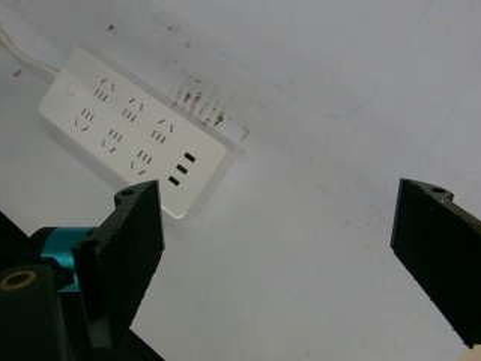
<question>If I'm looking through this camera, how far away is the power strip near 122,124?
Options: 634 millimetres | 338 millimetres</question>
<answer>338 millimetres</answer>
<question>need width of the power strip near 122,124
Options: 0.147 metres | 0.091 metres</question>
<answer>0.091 metres</answer>
